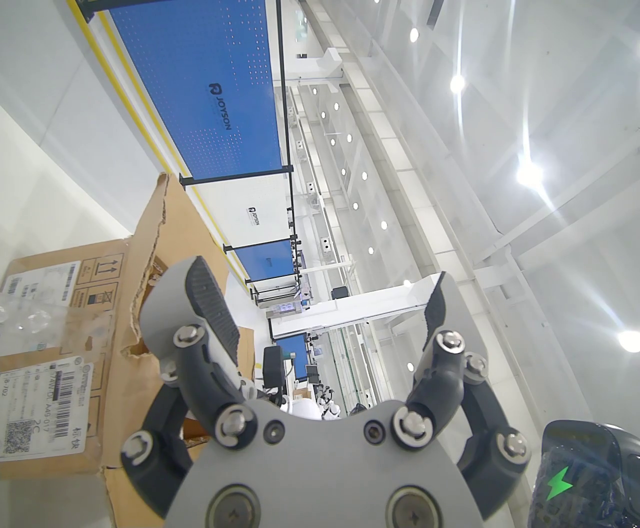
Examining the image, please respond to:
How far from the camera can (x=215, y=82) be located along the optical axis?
5.612 ft

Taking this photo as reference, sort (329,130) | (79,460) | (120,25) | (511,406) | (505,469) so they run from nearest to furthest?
(505,469)
(79,460)
(120,25)
(511,406)
(329,130)

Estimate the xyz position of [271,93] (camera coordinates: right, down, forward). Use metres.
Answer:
(-0.441, -1.379, 1.874)

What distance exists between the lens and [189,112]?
1860 mm

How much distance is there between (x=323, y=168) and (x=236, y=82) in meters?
6.812

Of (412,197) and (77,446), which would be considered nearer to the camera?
(77,446)

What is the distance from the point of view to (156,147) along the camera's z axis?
1951 millimetres

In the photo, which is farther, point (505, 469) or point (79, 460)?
point (79, 460)

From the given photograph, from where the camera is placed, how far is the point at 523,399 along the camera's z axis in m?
4.208

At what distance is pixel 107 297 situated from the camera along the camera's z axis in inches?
9.43

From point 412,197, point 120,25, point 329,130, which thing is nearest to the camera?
point 120,25

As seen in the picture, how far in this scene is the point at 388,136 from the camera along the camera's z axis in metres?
6.248

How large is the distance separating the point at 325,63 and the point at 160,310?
29.509 ft

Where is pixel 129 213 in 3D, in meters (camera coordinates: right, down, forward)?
(-1.281, -0.330, 1.502)

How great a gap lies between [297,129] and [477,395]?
9355mm

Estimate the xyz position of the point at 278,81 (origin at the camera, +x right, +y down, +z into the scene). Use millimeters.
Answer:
(-410, -1574, 1992)

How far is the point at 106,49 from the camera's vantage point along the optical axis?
4.380 ft

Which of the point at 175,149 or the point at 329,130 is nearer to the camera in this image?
the point at 175,149

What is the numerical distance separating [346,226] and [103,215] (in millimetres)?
7646

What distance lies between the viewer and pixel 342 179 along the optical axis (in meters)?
8.217

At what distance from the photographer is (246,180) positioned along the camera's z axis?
8.494 feet

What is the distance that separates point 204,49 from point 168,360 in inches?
86.67

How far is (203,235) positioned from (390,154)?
6560 mm
